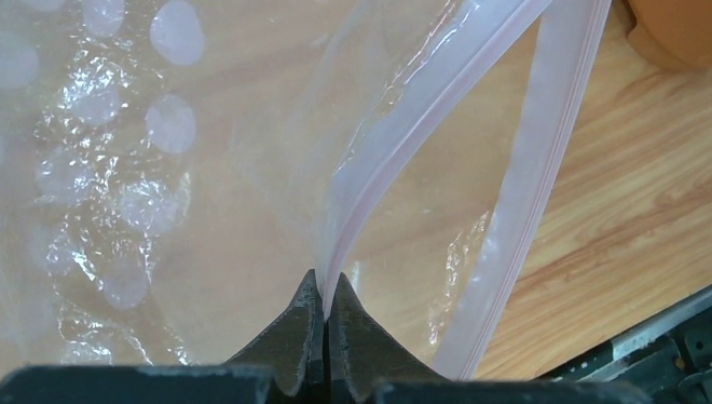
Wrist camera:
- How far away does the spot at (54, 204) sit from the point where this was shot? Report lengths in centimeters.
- Close to 26cm.
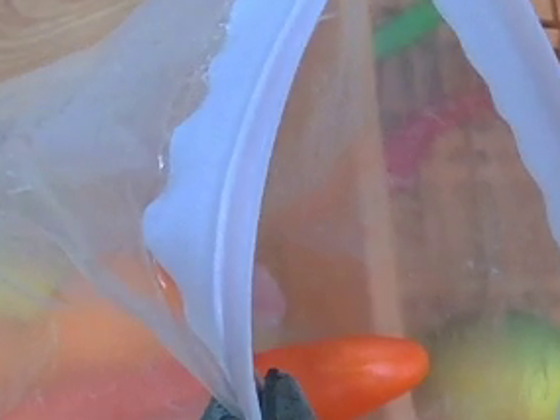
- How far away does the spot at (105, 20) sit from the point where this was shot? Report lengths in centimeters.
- Close to 43cm.
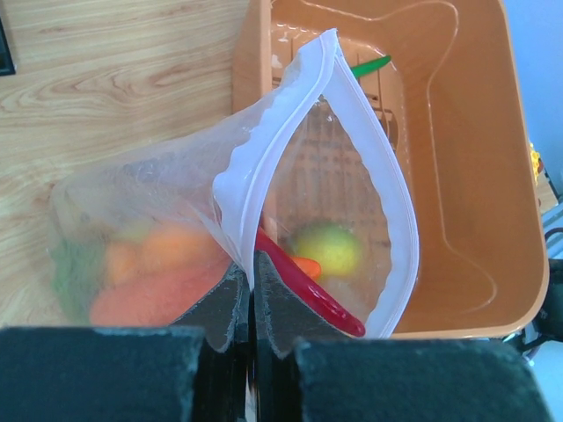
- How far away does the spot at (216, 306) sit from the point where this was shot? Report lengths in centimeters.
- Close to 9cm.
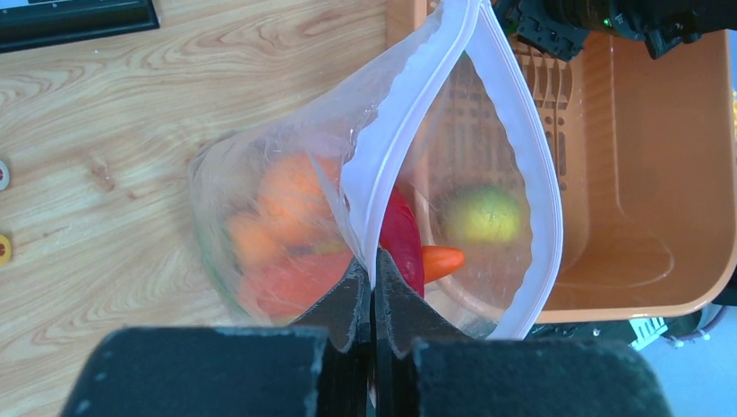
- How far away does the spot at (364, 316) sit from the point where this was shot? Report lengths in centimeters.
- Close to 9cm.
